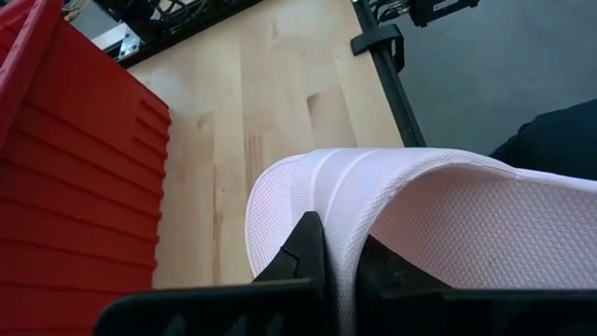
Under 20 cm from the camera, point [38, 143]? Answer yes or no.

No.

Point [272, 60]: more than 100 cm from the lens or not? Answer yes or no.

No.

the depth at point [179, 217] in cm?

38.2

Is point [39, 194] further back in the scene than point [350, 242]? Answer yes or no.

Yes.

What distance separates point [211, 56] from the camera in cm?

50.8

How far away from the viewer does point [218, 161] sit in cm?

39.8

